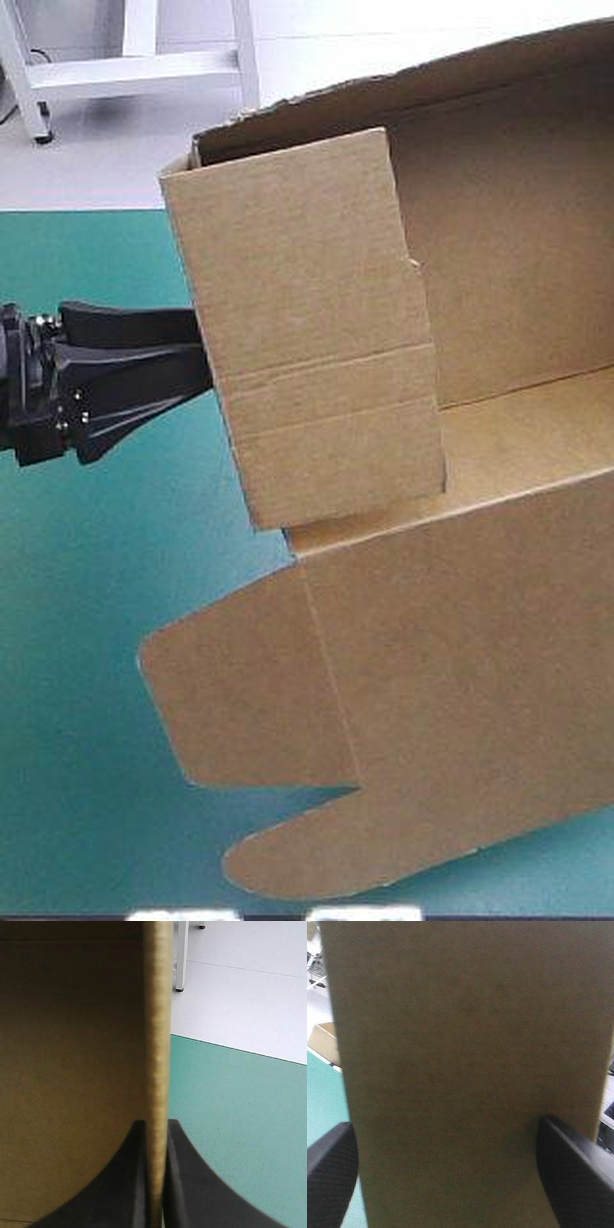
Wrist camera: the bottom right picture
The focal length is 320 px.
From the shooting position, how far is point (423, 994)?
103 mm

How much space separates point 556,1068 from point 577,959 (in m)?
0.037

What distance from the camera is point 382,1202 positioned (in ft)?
0.439

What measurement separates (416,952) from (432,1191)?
93 mm

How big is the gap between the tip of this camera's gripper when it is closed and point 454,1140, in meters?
0.003

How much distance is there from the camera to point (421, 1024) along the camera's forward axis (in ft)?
0.348

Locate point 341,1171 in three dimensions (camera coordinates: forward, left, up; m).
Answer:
(0.103, 0.038, -0.031)

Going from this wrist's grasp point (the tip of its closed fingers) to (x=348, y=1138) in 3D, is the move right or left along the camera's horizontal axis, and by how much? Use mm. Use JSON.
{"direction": "left", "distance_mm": 33}

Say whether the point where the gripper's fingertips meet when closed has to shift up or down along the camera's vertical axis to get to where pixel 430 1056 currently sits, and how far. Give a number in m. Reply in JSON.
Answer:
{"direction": "up", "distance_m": 0.032}

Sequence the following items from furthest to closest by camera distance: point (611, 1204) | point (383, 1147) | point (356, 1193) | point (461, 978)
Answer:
1. point (356, 1193)
2. point (383, 1147)
3. point (461, 978)
4. point (611, 1204)

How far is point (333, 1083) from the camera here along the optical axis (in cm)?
81.7

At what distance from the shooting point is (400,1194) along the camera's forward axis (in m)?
0.132

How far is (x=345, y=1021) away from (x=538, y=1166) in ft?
0.284

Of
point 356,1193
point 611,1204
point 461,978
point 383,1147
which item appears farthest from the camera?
point 356,1193

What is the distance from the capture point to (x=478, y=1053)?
0.365 feet

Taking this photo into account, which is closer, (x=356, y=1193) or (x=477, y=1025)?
(x=477, y=1025)

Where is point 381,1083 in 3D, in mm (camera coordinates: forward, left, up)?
(113, 29, -3)

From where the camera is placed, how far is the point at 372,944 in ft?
0.317

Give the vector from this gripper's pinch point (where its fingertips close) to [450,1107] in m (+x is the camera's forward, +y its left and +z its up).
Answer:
(-0.003, -0.001, 0.013)

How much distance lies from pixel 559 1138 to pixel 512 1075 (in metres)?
0.027

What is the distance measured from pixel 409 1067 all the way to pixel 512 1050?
37mm

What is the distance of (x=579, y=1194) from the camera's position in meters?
0.091

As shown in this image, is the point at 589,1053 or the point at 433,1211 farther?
the point at 433,1211

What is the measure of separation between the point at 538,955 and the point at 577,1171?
6.7cm

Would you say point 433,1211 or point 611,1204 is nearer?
point 611,1204

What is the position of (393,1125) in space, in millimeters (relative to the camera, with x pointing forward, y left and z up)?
(120, 25, -19)

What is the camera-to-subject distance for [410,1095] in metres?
0.115
